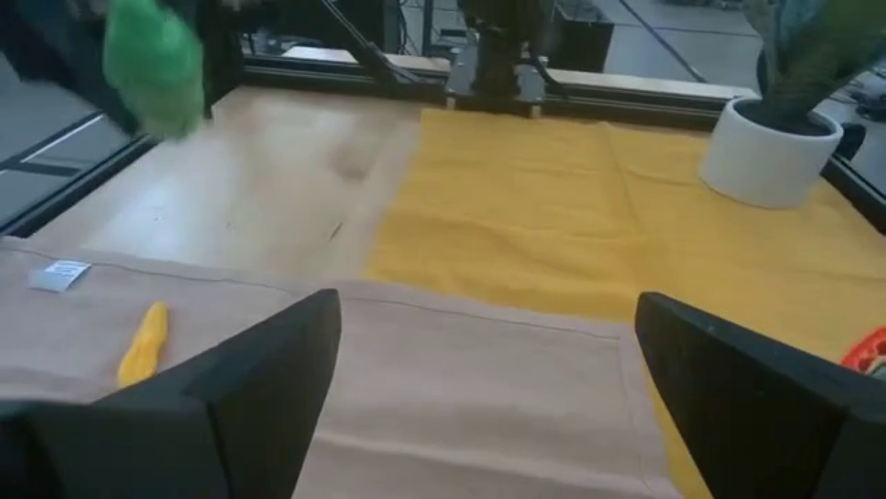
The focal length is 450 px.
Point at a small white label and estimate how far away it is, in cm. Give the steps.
Position in the image: (56, 275)
Opposite edges: (32, 274), (79, 277)
Span in the image = sqrt((79 - 32)^2 + (277 - 274)^2) = 47 px
Real span ≈ 3.1 cm
Distance = focal length * real span / span in the image = 450 * 3.1 / 47 = 29.7 cm
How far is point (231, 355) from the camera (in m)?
0.074
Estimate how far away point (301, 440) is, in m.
0.094
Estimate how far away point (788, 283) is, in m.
0.343
